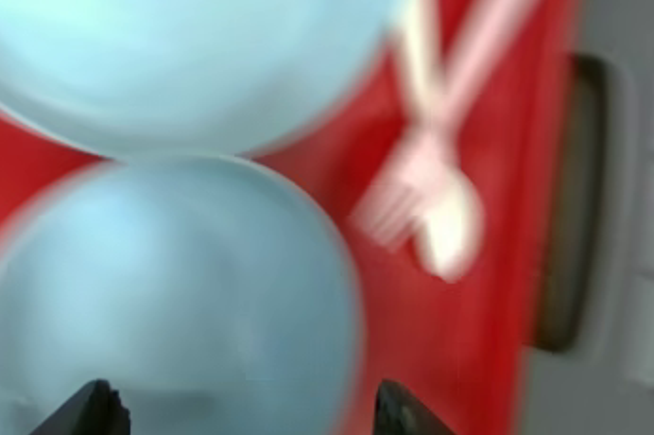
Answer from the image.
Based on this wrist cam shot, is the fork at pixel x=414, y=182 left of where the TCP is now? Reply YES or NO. NO
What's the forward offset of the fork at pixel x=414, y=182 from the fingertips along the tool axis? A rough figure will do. Only counting the approach direction, the fork at pixel x=414, y=182 is forward of the fingertip plane by 0.14 m.
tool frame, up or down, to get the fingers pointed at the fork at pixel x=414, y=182 To aim directly at the fork at pixel x=414, y=182, the end effector must shift, in its own frame, down.
